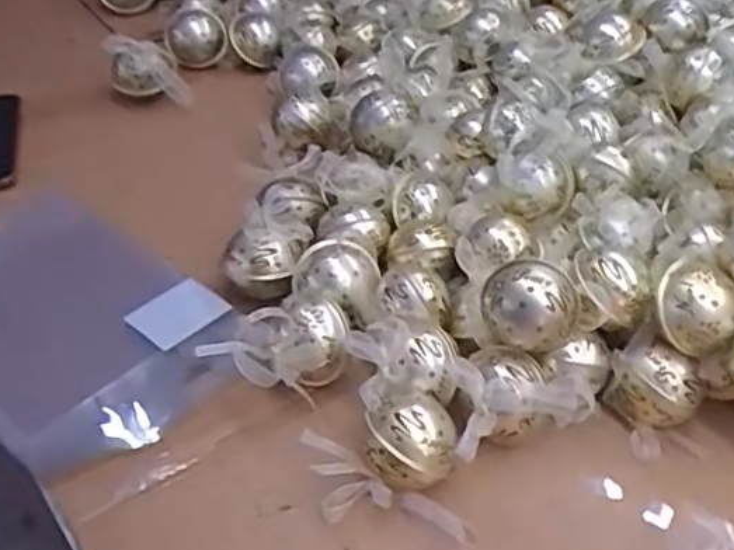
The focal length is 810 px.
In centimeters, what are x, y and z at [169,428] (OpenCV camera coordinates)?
(-12.1, 9.4, 51.5)

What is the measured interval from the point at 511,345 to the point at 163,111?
48.7 centimetres

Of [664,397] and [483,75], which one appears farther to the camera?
[483,75]

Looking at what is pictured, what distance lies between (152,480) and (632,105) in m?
0.482

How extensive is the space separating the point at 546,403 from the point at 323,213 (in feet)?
0.758

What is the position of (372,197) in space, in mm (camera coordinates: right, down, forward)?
(5, -61, 635)

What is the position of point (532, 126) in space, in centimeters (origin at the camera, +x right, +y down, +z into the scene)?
(13.1, -11.7, 63.1)

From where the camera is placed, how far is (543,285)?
1.579 ft

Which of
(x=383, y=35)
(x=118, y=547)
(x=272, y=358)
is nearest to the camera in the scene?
(x=118, y=547)

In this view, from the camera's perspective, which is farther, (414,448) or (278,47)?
(278,47)

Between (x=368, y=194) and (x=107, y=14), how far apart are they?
20.76 inches

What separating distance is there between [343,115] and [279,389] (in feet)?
1.031

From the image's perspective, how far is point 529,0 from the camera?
0.862 m

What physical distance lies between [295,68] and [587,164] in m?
0.350

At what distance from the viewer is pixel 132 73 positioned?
0.801m

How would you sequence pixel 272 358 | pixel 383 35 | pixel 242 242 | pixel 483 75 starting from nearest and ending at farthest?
pixel 272 358 → pixel 242 242 → pixel 483 75 → pixel 383 35

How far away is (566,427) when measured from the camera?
506 millimetres

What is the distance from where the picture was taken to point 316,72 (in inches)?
31.29

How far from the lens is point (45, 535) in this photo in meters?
1.315

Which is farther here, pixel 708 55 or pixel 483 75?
pixel 483 75

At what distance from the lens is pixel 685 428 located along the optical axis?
0.517m

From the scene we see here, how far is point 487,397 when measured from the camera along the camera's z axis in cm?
47.8

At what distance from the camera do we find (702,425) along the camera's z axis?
0.520 m
